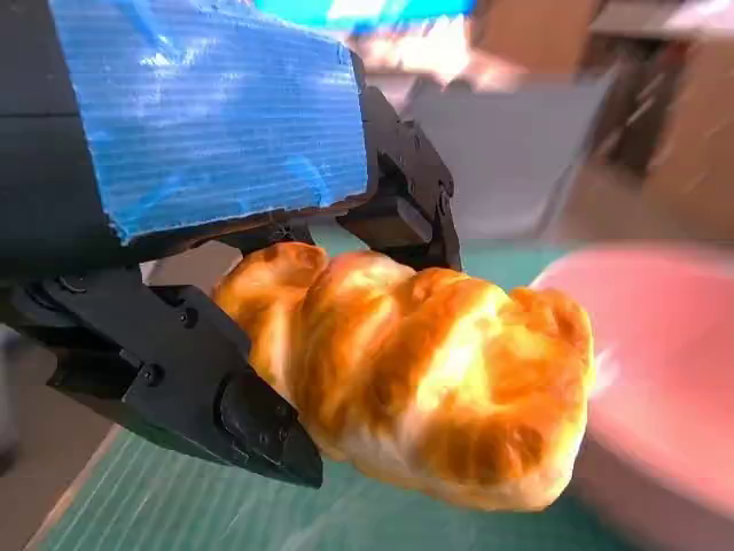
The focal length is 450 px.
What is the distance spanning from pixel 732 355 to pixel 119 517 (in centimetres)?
36.5

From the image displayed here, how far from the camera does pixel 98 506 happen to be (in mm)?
242

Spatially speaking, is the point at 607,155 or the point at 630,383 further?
the point at 607,155

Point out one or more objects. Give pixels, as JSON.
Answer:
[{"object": "loaf", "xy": [424, 379]}]

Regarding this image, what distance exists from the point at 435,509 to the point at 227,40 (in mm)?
250

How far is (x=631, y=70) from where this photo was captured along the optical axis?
233.4cm

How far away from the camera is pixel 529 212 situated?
3.037 feet

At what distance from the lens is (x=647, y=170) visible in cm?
223.5

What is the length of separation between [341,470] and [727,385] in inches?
9.42

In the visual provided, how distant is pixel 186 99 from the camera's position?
2.43 inches

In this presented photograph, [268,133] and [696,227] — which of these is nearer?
[268,133]

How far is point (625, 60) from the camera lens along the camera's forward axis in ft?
7.82

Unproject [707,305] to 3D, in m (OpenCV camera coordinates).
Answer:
(0.216, 0.017, 0.282)

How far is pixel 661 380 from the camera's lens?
0.967 ft

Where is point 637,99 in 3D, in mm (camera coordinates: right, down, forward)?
(1402, -924, 2299)

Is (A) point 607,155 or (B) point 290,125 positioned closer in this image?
(B) point 290,125

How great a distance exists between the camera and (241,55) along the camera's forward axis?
67mm

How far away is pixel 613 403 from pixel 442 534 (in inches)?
5.74
